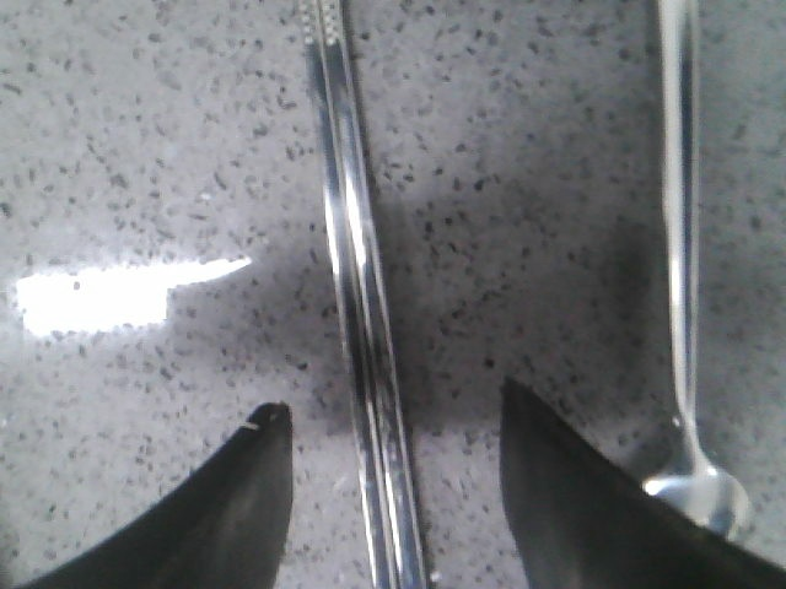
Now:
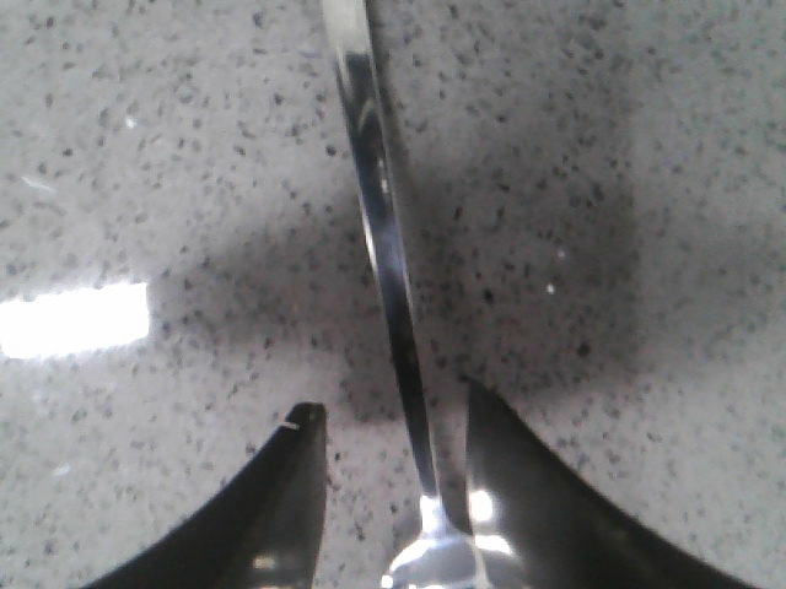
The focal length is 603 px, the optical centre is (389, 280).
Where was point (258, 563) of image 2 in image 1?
on the gripper
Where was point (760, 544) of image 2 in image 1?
out of view
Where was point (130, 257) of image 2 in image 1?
[411, 149]
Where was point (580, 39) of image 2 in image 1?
out of view
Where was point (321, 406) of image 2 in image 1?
on the gripper
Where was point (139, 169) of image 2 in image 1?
[436, 58]
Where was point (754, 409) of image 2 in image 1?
out of view
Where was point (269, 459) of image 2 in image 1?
on the gripper
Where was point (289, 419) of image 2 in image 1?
on the gripper
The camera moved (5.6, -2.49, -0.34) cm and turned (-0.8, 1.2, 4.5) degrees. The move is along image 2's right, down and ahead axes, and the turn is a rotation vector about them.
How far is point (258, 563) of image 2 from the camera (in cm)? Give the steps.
In image 1: it moves with the camera, so can't triangulate
Depth by eye ≈ 6.7 cm
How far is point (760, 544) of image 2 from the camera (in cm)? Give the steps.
In image 1: out of view, so can't triangulate
Depth by eye ≈ 16.6 cm
